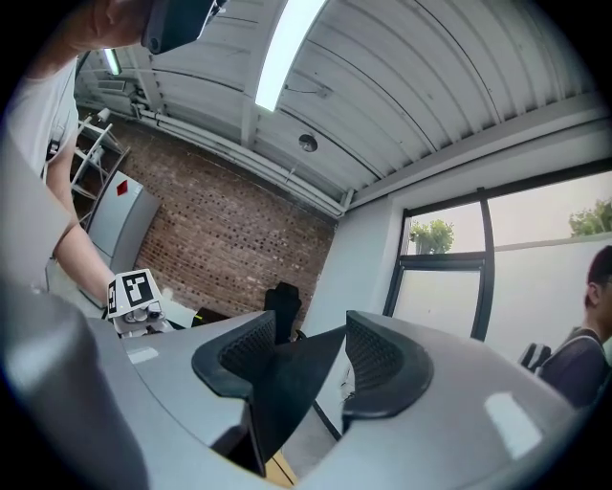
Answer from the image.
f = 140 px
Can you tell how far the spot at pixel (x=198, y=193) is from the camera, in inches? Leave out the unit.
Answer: 69.4
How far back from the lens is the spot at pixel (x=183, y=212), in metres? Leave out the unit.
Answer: 1.668
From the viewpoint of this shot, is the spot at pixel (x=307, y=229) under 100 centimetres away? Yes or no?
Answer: No
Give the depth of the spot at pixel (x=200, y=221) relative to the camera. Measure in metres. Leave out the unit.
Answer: 1.762
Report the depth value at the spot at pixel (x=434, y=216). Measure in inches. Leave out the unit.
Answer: 52.4
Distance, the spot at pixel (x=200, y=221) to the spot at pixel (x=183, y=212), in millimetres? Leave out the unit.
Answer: 305
